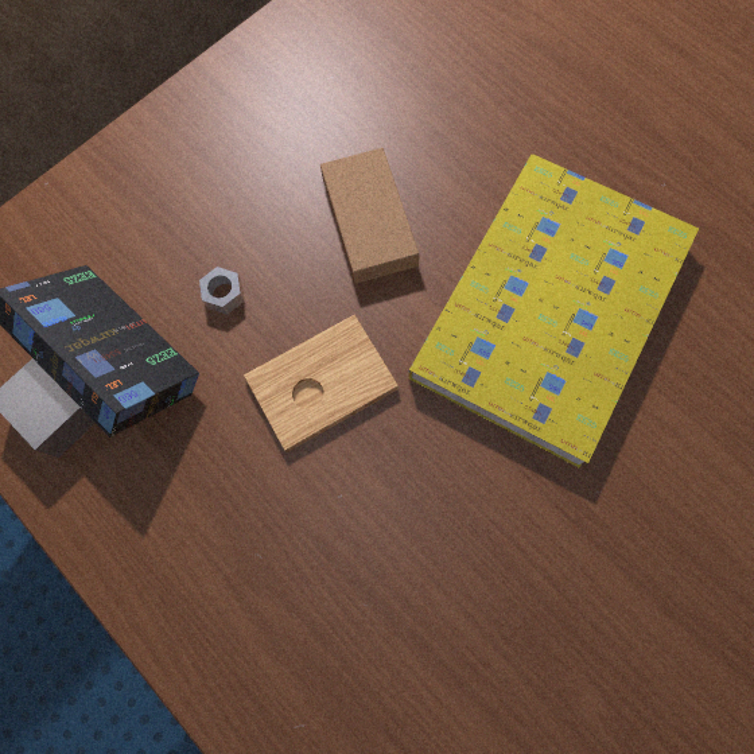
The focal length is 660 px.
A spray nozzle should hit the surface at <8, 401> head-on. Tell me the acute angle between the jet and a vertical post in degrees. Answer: about 0°
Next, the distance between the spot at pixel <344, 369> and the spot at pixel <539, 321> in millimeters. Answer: about 160 millimeters
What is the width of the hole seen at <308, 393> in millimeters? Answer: about 25 millimeters
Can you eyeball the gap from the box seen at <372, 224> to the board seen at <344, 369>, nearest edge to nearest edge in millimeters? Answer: about 31 millimeters
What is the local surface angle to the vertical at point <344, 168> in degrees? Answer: about 90°
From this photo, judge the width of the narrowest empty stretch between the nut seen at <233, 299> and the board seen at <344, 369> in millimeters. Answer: about 59 millimeters
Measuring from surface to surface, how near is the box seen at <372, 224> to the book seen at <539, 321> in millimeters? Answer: about 40 millimeters
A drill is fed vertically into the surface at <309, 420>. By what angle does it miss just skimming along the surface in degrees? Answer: about 90°
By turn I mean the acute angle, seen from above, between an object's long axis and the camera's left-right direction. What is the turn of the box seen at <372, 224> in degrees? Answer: about 74°
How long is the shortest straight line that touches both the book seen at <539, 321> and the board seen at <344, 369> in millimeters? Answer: about 12 millimeters
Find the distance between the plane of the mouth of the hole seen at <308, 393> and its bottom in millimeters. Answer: about 6 millimeters
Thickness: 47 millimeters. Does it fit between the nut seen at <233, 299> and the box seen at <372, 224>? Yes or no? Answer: yes
